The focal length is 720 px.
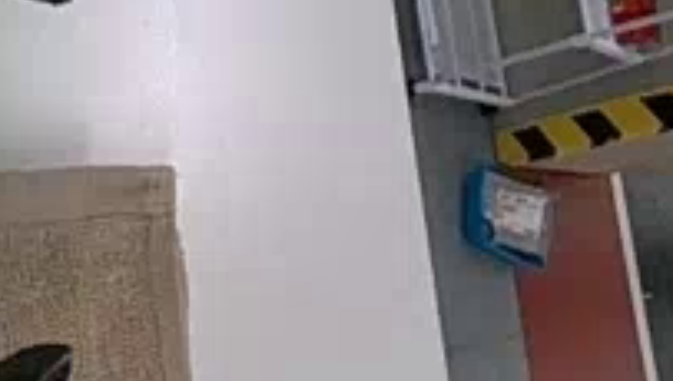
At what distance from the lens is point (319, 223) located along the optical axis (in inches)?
13.23

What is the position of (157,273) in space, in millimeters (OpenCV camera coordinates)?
(-61, 28, 249)

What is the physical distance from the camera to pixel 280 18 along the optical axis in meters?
0.34

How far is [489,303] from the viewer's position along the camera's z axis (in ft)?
6.43

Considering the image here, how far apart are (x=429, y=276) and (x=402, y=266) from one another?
0.069ft

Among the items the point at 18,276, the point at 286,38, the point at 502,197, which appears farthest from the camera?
the point at 502,197

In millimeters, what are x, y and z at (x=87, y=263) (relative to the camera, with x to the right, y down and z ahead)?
(-82, 24, 239)

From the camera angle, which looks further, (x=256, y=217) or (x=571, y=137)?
(x=571, y=137)

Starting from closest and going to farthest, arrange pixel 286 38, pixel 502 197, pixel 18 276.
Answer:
pixel 18 276 < pixel 286 38 < pixel 502 197

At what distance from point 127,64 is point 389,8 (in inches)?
6.94

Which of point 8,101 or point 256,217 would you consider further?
point 256,217

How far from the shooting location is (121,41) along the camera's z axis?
0.28 metres

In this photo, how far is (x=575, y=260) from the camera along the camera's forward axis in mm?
2448

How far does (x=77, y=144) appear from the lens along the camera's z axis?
0.26 meters

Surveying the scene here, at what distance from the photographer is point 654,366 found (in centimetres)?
275.7

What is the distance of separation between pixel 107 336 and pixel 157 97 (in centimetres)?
9.6

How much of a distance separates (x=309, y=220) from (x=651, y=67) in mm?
1691

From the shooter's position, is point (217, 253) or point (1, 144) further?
point (217, 253)

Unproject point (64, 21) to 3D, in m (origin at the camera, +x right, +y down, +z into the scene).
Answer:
(-0.099, -0.062, 0.262)

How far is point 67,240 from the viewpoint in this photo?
0.773 feet

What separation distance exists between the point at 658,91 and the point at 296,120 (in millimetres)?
1674

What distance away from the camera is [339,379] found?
32.8 centimetres

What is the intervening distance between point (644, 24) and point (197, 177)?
1.53 meters
